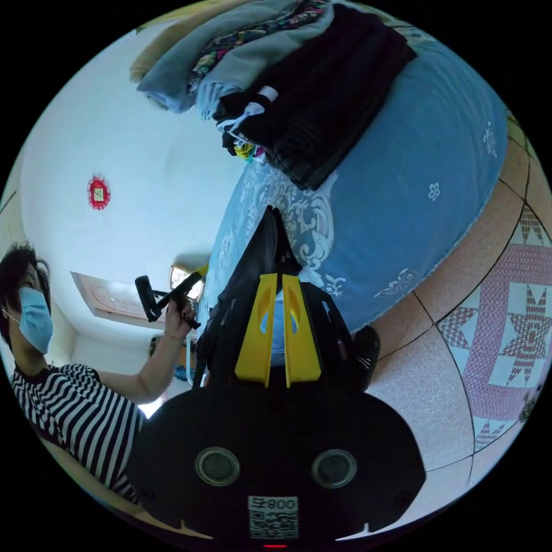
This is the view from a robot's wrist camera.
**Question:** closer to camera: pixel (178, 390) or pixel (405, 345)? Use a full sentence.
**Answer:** Measured from the camera, the closer of pixel (178, 390) and pixel (405, 345) is pixel (405, 345).

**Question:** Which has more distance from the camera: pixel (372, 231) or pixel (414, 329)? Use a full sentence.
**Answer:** When pixel (414, 329) and pixel (372, 231) are compared by camera distance, the farther is pixel (414, 329).

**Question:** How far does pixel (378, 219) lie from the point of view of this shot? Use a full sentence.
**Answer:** The camera sees pixel (378, 219) at a depth of 0.196 metres.

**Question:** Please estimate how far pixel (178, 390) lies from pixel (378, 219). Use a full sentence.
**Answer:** Pixel (178, 390) and pixel (378, 219) are 3.939 metres apart.

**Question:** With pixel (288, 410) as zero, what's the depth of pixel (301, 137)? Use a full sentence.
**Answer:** The distance from the camera to pixel (301, 137) minus the distance to pixel (288, 410) comes out to 0.128 metres.

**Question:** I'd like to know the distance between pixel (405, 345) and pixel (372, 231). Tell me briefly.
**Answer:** Straight-line distance, pixel (405, 345) to pixel (372, 231): 0.682 metres.

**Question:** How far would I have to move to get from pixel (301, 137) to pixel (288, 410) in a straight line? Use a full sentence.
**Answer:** The actual distance between pixel (301, 137) and pixel (288, 410) is close to 0.273 metres.

